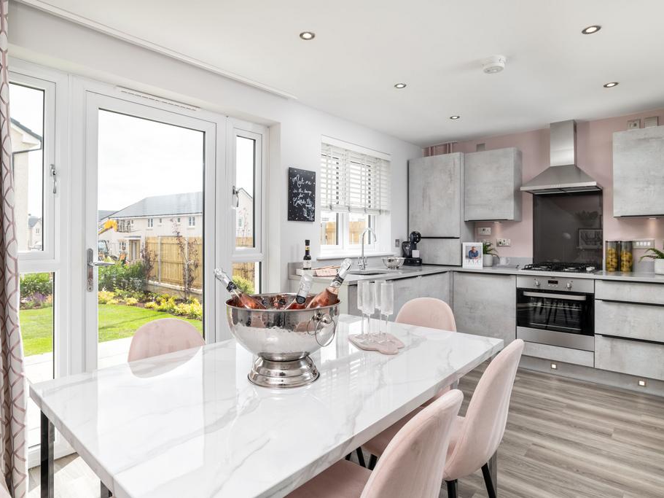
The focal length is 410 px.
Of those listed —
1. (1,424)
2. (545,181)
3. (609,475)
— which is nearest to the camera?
(1,424)

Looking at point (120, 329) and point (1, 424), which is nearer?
point (1, 424)

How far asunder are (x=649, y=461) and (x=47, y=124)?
12.5 feet

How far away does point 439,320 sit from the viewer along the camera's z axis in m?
2.18

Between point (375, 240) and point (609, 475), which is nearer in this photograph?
point (609, 475)

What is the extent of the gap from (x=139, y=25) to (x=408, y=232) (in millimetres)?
3584

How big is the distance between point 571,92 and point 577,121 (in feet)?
3.27

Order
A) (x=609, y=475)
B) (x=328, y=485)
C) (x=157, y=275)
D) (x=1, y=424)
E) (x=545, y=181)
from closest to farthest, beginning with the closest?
(x=328, y=485), (x=1, y=424), (x=609, y=475), (x=157, y=275), (x=545, y=181)

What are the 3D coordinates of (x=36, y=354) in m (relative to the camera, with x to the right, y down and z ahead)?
(-1.64, 0.59, 2.19)

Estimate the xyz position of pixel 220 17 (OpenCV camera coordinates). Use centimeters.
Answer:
(-59, -122, 212)

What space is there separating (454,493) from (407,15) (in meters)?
2.18

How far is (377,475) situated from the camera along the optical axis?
801 mm

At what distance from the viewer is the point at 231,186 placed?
3092 millimetres

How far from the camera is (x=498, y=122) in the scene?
13.7 ft

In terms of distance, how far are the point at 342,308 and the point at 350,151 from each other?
1815 mm

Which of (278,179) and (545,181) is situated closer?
(278,179)

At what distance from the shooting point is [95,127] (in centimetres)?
235

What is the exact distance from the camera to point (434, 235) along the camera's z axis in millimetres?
4763

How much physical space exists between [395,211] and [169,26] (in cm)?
311

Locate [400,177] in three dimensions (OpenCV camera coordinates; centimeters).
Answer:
(80, -84, 482)

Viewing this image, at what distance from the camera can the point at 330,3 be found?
2.02 metres

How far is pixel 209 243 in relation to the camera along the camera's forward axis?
9.70ft

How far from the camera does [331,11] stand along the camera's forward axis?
209 cm
